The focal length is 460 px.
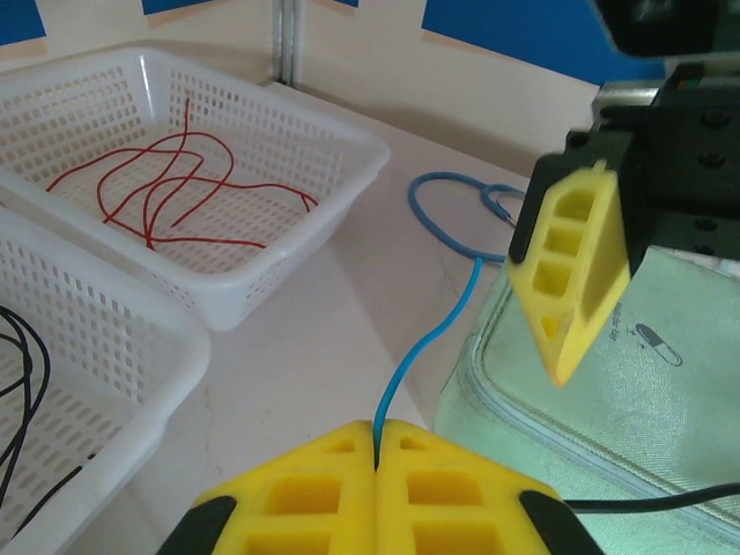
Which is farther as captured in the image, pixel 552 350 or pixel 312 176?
pixel 312 176

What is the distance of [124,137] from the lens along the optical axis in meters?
0.535

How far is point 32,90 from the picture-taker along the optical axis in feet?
1.441

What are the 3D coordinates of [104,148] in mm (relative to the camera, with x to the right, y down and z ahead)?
(-306, -148, 519)

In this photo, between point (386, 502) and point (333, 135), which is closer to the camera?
point (386, 502)

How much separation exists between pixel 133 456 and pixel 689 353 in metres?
0.368

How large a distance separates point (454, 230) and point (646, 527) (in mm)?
348

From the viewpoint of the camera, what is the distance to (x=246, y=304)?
1.192 ft

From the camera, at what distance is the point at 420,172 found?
624 mm

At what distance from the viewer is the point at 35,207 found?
31.6 centimetres

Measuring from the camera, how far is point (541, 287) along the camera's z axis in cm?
14.1

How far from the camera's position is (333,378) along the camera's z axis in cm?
37.0

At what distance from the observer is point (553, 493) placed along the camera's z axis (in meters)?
0.065

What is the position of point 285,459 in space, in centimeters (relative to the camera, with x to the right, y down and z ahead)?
(-1.4, 3.0, 7.5)

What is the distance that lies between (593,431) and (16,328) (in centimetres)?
39.2

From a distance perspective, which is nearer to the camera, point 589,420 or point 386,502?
point 386,502

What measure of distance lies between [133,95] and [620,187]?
0.561 m
